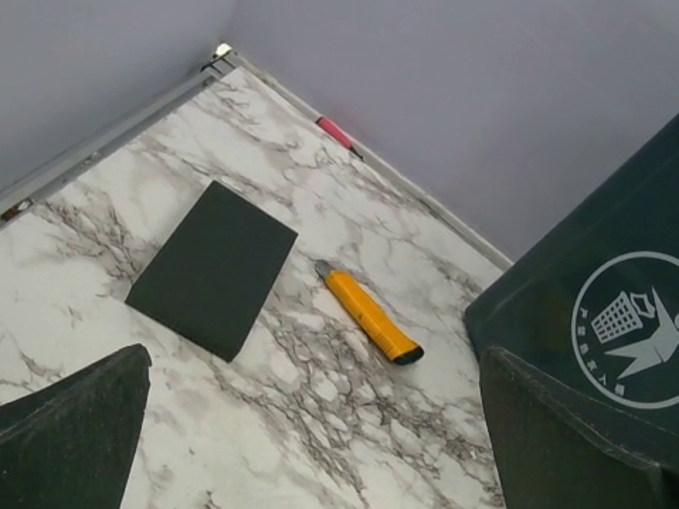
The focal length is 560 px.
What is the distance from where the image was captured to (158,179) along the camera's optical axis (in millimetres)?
547

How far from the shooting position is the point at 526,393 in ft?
0.37

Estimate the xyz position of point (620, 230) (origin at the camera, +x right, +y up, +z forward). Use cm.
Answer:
(24.7, 2.1, 48.9)

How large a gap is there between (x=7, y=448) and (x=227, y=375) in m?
0.38

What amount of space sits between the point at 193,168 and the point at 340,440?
0.31 m

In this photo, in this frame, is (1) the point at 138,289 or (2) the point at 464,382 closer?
(1) the point at 138,289

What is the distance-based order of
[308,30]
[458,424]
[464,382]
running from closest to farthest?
[458,424], [464,382], [308,30]

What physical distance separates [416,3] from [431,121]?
14.4 cm

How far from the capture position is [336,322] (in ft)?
1.83

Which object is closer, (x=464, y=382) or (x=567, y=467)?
(x=567, y=467)

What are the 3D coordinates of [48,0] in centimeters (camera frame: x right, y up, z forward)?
(-20.2, 17.6, 39.5)

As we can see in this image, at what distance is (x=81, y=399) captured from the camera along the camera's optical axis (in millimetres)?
109

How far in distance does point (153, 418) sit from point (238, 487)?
0.08 metres

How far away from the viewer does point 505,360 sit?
0.422 ft

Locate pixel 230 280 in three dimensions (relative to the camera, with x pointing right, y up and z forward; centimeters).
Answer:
(-9.6, -2.3, 48.7)

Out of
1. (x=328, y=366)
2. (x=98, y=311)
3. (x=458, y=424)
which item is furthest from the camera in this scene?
(x=458, y=424)

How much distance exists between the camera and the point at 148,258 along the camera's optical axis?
48.7 centimetres

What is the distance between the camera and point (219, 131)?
2.091ft

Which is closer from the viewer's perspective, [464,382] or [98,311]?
[98,311]

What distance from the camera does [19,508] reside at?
0.09 meters

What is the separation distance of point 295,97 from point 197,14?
17.4 cm

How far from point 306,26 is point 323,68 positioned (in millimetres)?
56

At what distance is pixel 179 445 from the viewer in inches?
15.85
